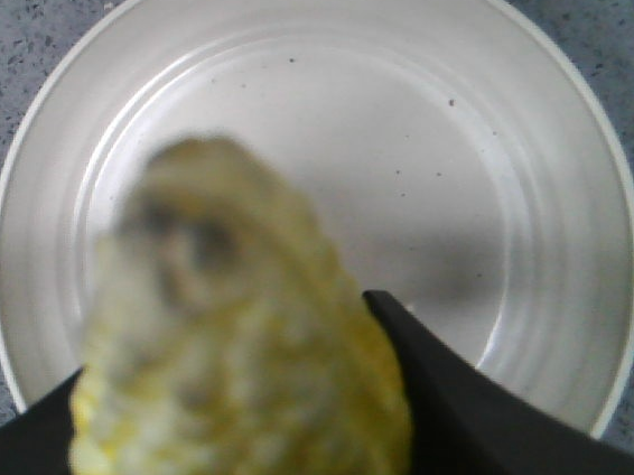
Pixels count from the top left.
**Question:** Should the end effector go left or right so it's aligned with the white plate at column 501, row 171?
**Answer:** Right.

**Question:** wrist cam says up or down from the gripper's centerline for the white plate at column 501, row 171?
**Answer:** Up.

**Question:** If I'm looking through this camera, how far away is the white plate at column 501, row 171 in inches?
**Answer:** Approx. 7.2 inches.

